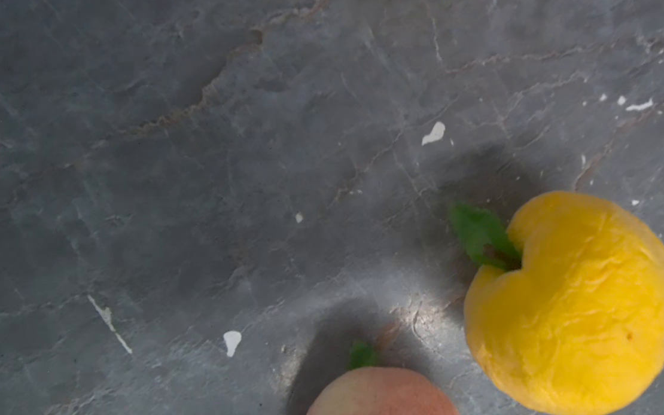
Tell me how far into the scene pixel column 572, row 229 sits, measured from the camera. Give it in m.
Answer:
0.116 metres
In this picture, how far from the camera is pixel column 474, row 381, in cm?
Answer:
17.8 centimetres
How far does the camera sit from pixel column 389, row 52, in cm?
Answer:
16.4 centimetres
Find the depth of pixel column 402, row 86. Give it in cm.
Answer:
16.5 centimetres
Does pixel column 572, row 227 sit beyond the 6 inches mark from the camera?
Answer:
No
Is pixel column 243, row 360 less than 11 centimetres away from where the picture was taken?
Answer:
No
